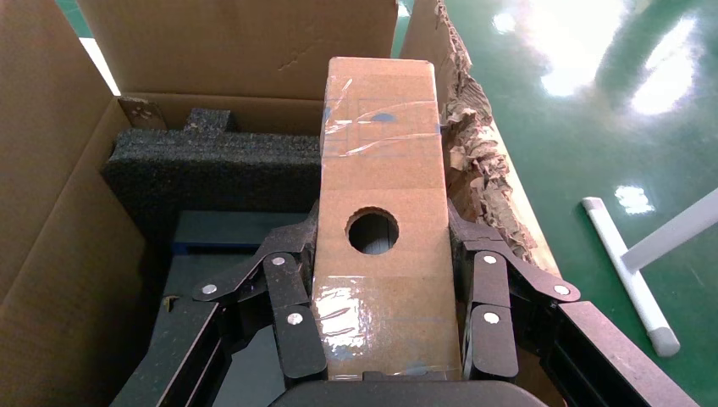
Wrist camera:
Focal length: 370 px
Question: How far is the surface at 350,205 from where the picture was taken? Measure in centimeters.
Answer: Approx. 13.8 centimeters

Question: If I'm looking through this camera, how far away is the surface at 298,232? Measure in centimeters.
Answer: Approx. 12.7 centimeters

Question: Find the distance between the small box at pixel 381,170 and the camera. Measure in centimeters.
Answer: Approx. 14.4 centimeters

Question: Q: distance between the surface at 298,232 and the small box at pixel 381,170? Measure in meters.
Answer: Approx. 0.041 meters

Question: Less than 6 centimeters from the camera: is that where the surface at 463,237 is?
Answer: No

